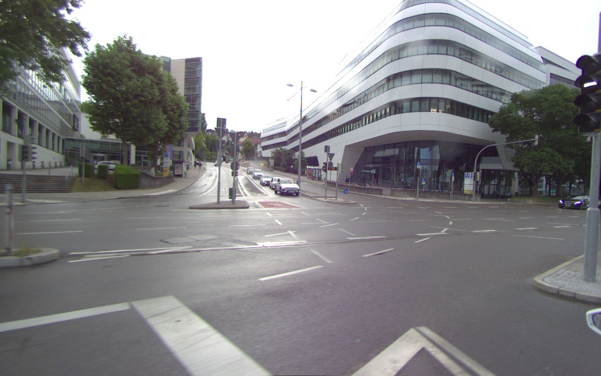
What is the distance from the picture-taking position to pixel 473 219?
15.9m

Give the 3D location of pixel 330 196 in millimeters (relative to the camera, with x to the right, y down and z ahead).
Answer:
(2551, 603, 28532)

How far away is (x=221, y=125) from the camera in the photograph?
1941cm

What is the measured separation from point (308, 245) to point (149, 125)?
3355 centimetres

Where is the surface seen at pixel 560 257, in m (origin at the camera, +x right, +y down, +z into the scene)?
(6.40, 1.59, 7.66)

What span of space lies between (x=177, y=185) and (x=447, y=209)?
95.2 ft

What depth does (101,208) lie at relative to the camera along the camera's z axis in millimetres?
16384

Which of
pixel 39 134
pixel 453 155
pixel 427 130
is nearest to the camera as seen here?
pixel 427 130

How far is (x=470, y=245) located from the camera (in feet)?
29.3

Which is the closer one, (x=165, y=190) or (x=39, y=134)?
(x=165, y=190)

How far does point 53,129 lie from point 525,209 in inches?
2739

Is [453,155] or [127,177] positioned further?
[453,155]

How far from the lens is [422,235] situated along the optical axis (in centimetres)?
1100

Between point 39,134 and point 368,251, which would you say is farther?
point 39,134

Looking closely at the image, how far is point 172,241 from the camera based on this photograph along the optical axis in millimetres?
8481

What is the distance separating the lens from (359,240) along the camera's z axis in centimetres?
952

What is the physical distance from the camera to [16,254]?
6023 mm

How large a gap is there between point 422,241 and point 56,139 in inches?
2710

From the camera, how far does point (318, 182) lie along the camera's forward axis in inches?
2088

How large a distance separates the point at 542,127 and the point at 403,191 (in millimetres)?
23269

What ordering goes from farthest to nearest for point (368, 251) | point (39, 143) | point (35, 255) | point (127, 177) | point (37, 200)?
point (39, 143) → point (127, 177) → point (37, 200) → point (368, 251) → point (35, 255)

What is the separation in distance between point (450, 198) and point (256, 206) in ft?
75.9

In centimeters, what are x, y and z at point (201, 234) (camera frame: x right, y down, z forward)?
(-323, 135, 981)
